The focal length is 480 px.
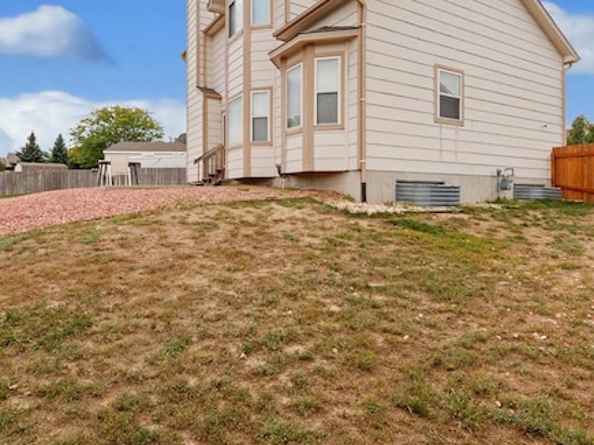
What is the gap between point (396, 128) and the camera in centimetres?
1116

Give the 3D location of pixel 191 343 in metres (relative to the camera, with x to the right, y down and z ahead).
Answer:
(-0.89, 1.02, 4.14)

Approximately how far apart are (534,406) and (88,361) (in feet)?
10.9

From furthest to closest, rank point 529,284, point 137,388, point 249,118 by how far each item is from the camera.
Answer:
point 249,118 → point 529,284 → point 137,388

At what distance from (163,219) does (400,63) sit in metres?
6.69

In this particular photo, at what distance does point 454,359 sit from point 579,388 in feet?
2.94

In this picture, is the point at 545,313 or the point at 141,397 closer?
the point at 141,397

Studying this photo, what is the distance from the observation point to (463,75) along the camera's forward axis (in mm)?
12431

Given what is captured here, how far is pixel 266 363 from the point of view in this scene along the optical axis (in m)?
3.82

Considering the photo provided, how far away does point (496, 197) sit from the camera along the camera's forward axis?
1335 centimetres

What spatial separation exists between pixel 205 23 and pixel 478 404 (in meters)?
18.1

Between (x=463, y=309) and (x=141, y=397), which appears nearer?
(x=141, y=397)

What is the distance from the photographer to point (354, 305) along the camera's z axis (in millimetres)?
5019

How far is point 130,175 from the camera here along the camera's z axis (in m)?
21.6

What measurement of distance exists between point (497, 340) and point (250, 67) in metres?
11.6

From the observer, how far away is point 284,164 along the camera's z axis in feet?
40.9

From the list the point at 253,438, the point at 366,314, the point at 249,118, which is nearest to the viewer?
the point at 253,438

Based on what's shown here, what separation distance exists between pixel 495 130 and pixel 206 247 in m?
9.74

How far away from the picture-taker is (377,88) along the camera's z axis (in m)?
10.8

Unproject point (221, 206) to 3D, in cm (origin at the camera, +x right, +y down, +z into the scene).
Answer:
(-147, -32, 941)

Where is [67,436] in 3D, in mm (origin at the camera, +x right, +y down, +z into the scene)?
(-1407, 1305, 3032)

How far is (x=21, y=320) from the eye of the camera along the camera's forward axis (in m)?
4.61
